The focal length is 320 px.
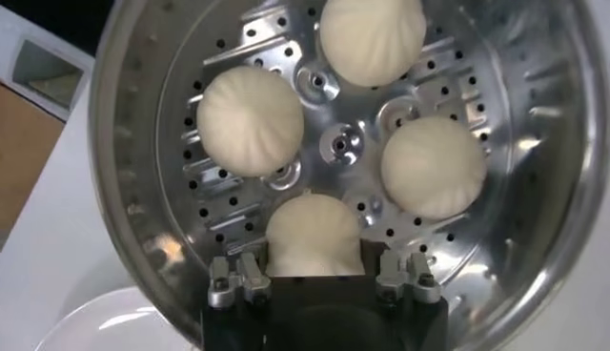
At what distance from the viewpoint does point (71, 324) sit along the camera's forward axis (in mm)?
362

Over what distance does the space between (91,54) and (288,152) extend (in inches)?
35.94

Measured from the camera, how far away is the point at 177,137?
0.224 meters

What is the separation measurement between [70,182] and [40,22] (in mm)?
598

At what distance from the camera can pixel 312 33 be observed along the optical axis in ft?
0.752

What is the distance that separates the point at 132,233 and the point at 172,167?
2.65 inches

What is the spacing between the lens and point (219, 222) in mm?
231

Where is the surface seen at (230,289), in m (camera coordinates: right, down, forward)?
(-0.035, 0.050, 0.142)

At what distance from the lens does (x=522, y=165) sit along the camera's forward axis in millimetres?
219

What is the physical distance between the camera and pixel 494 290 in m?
0.199

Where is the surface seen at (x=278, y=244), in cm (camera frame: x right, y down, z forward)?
(-2.2, 4.7, 23.0)

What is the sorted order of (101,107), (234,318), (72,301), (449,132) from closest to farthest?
(234,318) < (101,107) < (449,132) < (72,301)

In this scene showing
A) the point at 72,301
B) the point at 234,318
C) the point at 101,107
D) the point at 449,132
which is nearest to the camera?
the point at 234,318

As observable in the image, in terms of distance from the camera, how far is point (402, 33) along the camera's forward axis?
0.666ft

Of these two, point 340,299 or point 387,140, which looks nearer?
point 340,299

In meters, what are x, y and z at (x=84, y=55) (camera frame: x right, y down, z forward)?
(-0.610, -0.335, 0.852)

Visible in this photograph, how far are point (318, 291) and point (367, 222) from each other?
0.096 meters

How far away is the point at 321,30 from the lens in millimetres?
218

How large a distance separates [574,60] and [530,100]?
0.109 ft

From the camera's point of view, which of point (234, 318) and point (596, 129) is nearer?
point (234, 318)

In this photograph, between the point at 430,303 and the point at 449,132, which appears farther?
the point at 449,132

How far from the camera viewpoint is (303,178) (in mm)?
231

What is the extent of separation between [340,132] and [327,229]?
0.234ft
